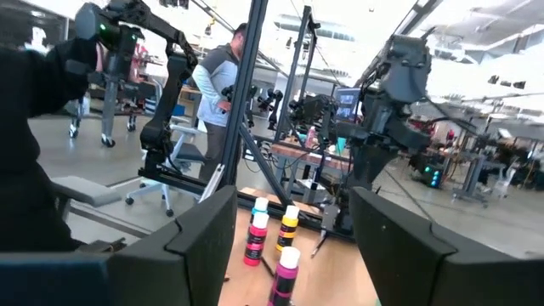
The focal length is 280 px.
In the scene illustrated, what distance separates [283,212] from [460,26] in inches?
194.47

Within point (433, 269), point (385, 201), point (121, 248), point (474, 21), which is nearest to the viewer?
point (433, 269)

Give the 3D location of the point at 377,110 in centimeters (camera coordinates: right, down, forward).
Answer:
(19.7, -7.6, 50.8)

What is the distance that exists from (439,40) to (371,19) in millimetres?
1254

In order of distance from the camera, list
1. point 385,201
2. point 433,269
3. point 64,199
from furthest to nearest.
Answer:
point 64,199 → point 385,201 → point 433,269

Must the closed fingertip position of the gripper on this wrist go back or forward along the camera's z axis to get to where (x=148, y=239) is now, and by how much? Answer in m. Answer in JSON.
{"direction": "back", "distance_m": 0.046}

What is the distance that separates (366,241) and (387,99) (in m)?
0.461

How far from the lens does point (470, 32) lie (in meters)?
4.335

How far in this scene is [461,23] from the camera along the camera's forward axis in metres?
4.108

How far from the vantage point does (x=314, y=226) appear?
2.451 ft

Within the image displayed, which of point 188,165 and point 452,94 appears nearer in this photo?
point 188,165

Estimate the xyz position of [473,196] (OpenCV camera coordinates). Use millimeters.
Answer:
(3491, 788, 4726)

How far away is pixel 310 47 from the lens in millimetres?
2711

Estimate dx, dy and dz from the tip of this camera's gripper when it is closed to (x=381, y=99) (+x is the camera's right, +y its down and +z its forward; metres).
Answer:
(0.193, -0.115, 0.399)

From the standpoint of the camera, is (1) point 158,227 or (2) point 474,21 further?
(2) point 474,21

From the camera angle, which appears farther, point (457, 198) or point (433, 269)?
point (457, 198)

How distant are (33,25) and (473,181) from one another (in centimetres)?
752.5

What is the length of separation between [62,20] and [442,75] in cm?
638.7

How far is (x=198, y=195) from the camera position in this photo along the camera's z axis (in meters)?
0.829

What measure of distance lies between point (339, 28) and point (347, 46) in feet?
1.096

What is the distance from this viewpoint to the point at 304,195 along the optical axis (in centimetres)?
333.6

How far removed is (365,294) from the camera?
1.698 feet

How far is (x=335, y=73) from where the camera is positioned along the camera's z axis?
487.9cm

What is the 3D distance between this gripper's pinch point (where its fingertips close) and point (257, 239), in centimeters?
43.5

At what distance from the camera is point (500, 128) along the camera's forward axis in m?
4.536

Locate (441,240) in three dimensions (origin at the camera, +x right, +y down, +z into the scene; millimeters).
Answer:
(40, 21, 65)

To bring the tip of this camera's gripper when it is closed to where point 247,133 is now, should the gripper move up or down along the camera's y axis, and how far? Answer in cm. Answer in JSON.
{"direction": "up", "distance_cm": 6.7}
